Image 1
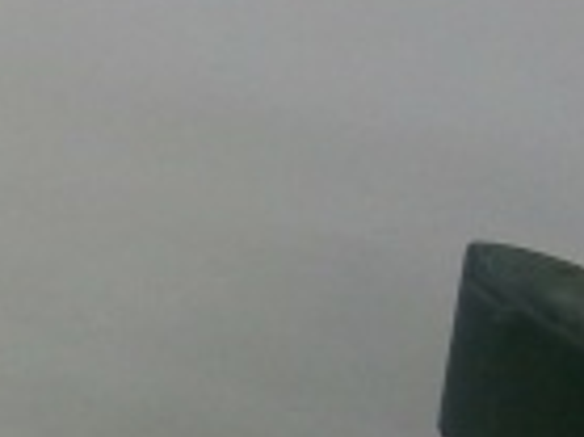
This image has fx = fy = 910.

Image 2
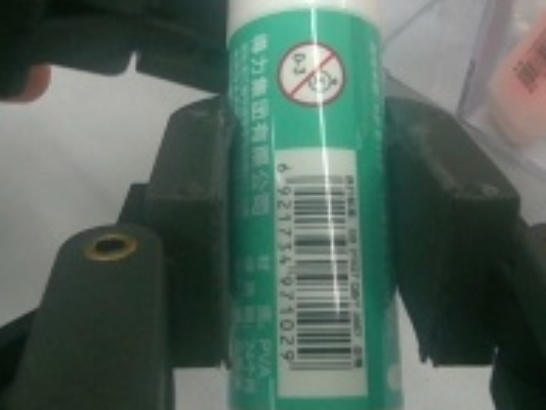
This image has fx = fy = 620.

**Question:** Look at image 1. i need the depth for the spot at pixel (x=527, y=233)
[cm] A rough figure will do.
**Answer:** 17

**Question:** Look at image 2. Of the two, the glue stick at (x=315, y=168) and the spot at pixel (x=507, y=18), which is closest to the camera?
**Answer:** glue stick at (x=315, y=168)

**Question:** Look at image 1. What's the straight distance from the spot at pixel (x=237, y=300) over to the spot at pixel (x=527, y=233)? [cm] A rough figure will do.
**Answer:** 5

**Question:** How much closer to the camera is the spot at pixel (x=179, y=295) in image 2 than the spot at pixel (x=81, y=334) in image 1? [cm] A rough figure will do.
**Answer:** 8

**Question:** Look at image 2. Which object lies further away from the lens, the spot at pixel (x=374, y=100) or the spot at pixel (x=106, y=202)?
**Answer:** spot at pixel (x=106, y=202)

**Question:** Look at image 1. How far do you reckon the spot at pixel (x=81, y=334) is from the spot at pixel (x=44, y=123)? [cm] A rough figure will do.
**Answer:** 5

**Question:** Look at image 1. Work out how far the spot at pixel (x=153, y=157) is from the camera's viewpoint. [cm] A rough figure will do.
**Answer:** 17

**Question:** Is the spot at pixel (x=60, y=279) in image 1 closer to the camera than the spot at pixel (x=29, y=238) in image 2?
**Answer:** yes

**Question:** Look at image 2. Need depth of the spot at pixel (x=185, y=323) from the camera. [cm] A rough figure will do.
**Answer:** 7

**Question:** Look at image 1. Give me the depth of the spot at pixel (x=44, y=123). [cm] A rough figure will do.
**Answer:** 17

